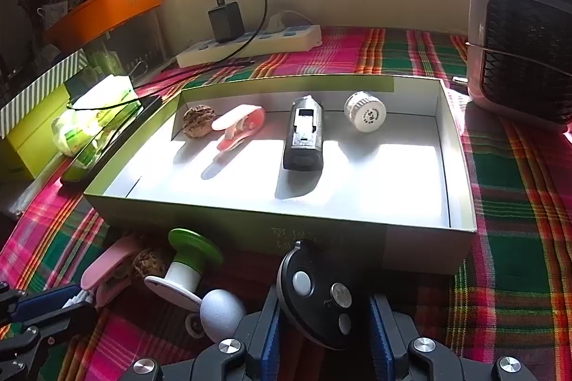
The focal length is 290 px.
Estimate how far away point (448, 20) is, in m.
0.386
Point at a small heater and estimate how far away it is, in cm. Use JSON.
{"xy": [533, 52], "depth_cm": 15.3}
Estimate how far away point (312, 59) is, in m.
0.339
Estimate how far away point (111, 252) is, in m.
0.140
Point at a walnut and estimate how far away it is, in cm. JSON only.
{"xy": [197, 120], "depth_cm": 21.9}
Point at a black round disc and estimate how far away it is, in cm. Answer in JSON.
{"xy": [316, 297], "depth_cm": 10.1}
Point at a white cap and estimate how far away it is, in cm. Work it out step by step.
Location: (365, 111)
Opposite edges: (350, 96), (380, 126)
Size in the image = √((380 - 350)² + (126 - 96)²) = 42 px
Actual size ≈ 3.1 cm
Distance = focal length · actual size / size in the image = 290 · 3.1 / 42 = 21.4 cm
